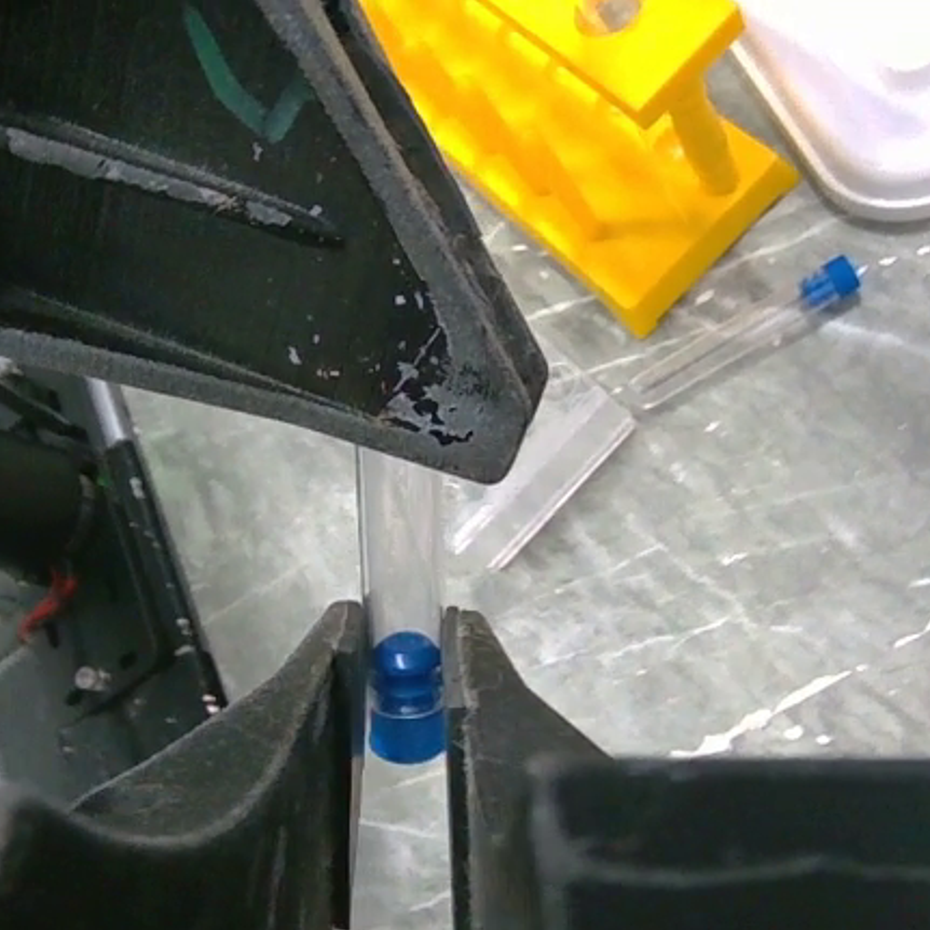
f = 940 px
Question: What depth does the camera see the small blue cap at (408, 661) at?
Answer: 139 mm, roughly.

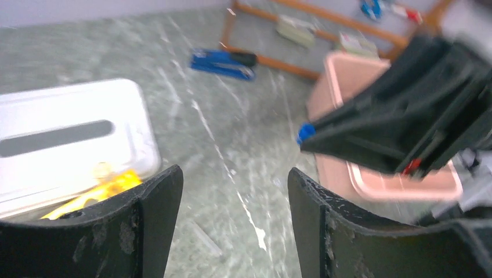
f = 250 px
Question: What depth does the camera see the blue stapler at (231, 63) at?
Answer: 552 mm, roughly.

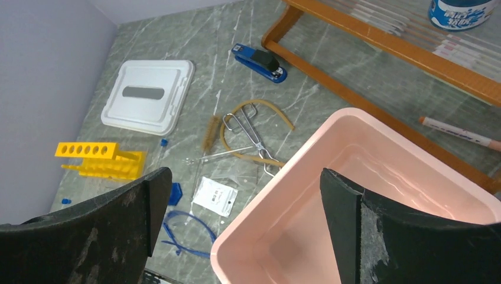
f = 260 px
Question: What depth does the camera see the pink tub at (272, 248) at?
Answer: 453 mm, roughly.

